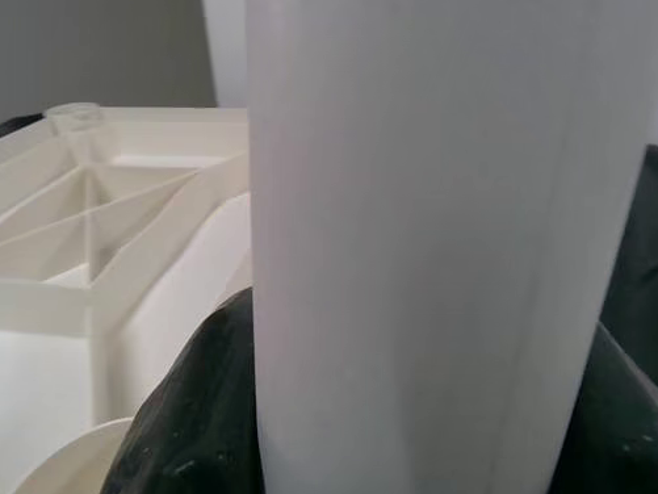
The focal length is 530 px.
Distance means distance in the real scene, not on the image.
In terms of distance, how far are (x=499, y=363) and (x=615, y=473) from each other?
0.017 m

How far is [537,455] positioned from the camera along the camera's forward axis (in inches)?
2.24

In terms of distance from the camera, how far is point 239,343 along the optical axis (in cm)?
6.7

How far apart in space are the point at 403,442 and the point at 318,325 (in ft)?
0.049

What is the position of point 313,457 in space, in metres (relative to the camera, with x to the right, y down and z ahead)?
(-0.002, 0.023, 0.057)

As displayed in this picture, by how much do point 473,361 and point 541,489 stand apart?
0.063 feet

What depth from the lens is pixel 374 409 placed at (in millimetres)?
54

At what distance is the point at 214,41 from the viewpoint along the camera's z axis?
56.1 centimetres

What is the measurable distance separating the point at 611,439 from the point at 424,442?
0.065 ft

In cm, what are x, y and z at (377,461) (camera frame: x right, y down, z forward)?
(0.5, 2.2, 5.5)

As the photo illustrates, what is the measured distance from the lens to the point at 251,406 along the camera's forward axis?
0.061 meters

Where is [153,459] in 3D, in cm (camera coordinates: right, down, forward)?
(-1.9, 2.3, 5.7)

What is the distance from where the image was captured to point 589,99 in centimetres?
5.1

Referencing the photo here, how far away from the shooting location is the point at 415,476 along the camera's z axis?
5.5 centimetres

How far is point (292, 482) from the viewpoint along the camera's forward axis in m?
0.059

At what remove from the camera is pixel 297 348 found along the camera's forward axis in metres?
0.055
